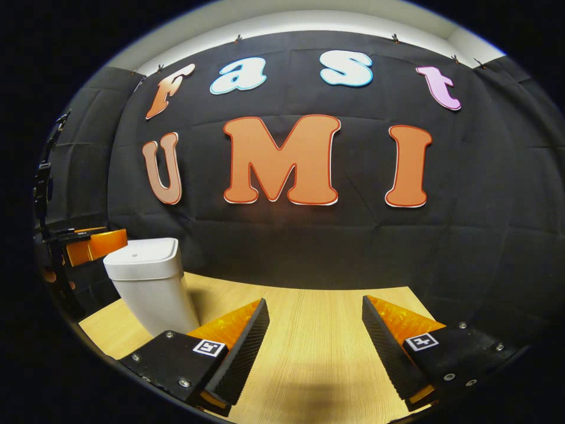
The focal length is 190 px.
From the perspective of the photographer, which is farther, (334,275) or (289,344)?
(334,275)

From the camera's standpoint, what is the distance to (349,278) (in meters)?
0.645

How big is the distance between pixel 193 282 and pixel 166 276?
1.328 feet

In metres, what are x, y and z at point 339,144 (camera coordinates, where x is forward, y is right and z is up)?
(0.527, 0.167, 0.232)

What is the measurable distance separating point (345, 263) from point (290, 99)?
660 millimetres

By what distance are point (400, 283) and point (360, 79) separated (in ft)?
2.915

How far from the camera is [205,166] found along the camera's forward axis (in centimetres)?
61.5

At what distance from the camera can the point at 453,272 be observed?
561mm

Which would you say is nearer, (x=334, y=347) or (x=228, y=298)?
(x=334, y=347)

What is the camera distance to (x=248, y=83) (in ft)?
1.698

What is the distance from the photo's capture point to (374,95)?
456 millimetres

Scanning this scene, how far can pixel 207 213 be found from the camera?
2.147ft

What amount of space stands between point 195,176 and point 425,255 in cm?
92.8

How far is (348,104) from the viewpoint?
0.484 metres

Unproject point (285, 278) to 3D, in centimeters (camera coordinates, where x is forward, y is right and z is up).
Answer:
(68.3, 0.6, -28.4)

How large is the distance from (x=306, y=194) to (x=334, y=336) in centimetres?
51.4

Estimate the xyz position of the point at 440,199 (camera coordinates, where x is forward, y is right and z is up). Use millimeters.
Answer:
(506, 557, 58)

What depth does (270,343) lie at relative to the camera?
42.6 centimetres

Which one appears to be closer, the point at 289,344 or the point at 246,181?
the point at 289,344

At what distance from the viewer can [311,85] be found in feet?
1.581

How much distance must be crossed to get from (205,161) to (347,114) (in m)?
0.500
